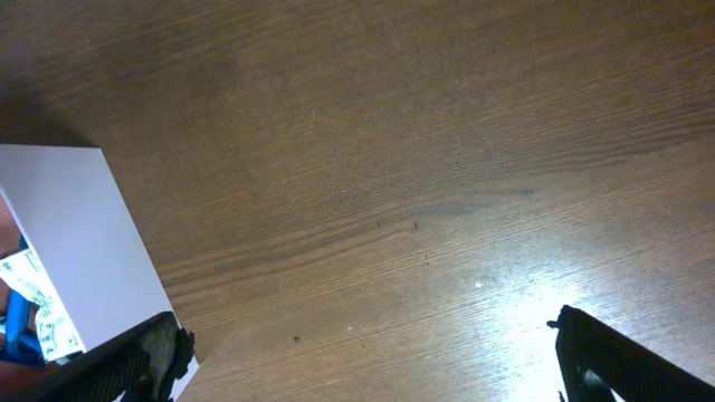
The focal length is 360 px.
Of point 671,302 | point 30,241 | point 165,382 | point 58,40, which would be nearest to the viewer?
point 165,382

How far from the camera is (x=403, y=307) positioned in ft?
0.963

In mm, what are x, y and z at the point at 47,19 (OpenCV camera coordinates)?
(-226, -133, 265)

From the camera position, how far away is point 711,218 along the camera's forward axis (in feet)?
0.952

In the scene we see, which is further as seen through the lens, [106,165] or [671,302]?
[671,302]

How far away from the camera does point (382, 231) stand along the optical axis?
286mm

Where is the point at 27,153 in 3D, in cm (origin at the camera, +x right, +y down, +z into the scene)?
(-18.9, -2.7, 20.7)

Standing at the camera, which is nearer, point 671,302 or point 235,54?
point 235,54

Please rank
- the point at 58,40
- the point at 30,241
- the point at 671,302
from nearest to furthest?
the point at 30,241 < the point at 58,40 < the point at 671,302

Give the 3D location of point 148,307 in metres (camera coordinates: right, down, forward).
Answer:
(-0.153, 0.080, 0.267)

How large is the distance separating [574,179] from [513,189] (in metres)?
0.050

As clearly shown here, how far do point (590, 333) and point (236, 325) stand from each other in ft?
0.884

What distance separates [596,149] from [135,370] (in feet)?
1.059

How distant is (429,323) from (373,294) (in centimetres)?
5.2

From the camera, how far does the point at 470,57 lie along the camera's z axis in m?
0.273

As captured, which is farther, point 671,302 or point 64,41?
point 671,302

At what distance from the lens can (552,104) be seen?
278 mm

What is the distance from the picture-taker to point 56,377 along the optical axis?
62mm

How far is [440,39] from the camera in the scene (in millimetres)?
272

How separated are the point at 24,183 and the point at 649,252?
436 mm

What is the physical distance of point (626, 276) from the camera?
294 mm

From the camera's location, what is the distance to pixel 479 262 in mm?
291

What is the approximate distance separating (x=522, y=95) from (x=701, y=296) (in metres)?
0.226
